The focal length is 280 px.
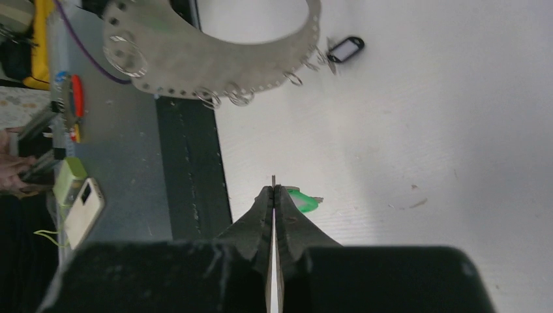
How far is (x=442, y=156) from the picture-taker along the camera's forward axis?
10.04 inches

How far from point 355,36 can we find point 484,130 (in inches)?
6.18

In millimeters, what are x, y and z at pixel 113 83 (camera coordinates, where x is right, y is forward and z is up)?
(-341, 583, 157)

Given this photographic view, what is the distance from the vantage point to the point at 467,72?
248 mm

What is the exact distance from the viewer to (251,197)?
1.215ft

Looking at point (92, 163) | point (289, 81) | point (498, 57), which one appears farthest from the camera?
point (92, 163)

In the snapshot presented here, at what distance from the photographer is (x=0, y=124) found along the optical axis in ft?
6.058

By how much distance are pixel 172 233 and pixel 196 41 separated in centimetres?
35.4

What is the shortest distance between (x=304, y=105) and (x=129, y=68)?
0.209m

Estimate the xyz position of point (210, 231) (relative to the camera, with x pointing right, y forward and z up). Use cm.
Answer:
(-9.6, 40.8, -10.5)

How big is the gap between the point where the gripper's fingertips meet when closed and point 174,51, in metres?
0.111

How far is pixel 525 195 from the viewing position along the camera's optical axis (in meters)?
0.223

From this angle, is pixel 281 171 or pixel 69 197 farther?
pixel 69 197

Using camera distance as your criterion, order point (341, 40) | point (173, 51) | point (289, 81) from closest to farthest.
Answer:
point (173, 51) < point (341, 40) < point (289, 81)

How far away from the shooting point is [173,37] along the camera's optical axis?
17.1cm

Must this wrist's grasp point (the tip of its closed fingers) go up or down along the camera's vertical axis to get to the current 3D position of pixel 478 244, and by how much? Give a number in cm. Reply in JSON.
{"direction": "down", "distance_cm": 5.5}

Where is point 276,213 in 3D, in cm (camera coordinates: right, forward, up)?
(0.0, 10.7, -2.1)

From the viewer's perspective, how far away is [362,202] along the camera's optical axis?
0.960 ft

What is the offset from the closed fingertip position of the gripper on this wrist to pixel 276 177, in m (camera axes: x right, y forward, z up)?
(0.000, 0.202, -0.005)

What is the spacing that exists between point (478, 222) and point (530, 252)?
3.8 cm

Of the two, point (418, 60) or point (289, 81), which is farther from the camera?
point (289, 81)

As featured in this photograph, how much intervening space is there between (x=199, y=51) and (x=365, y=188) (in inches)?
8.02

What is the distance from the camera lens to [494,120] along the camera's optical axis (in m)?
0.236

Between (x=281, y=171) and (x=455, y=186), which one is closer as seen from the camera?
(x=455, y=186)

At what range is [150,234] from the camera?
0.487 m

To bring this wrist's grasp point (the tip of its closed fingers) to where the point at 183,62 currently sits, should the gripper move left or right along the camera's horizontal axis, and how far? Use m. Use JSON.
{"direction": "left", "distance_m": 0.061}

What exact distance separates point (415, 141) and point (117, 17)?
0.254 metres
